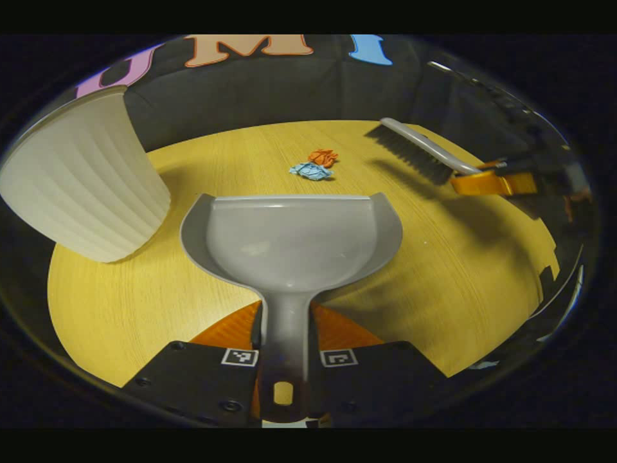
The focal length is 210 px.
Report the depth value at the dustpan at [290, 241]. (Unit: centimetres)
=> 20.8 centimetres
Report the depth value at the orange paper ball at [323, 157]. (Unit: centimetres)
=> 36.1 centimetres
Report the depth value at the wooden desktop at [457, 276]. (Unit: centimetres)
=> 20.8 centimetres
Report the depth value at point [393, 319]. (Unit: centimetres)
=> 17.8 centimetres
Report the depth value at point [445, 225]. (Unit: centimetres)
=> 26.7 centimetres
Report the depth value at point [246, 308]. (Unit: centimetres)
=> 12.2 centimetres
